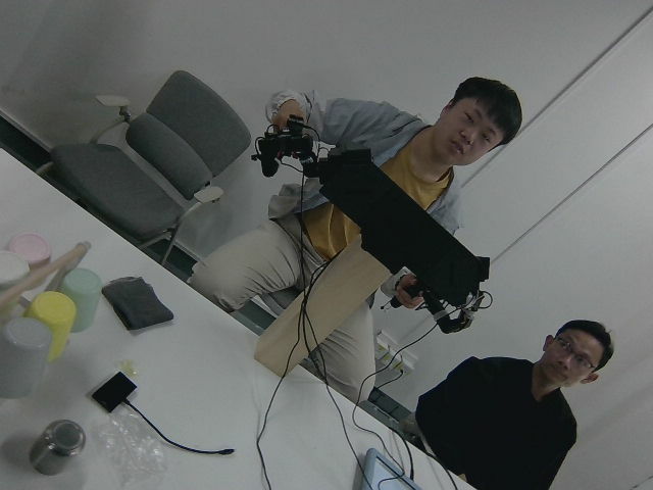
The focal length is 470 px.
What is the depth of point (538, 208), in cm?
237.4
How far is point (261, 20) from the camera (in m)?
2.159
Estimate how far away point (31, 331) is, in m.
0.606
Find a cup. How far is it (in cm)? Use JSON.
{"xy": [80, 285], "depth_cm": 72.1}
